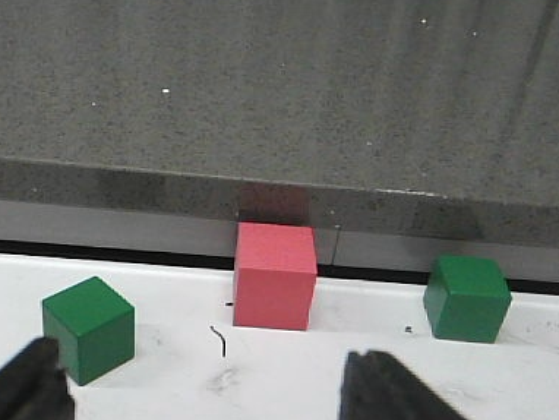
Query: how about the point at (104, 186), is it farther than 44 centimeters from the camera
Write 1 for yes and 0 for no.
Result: 1
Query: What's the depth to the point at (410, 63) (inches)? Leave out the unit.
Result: 32.2
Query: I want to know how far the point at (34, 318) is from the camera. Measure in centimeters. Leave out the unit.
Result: 54.1
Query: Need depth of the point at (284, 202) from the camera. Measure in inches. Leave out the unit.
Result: 23.0
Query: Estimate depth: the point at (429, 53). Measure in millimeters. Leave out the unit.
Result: 853
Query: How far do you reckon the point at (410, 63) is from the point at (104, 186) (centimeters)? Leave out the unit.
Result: 40.4
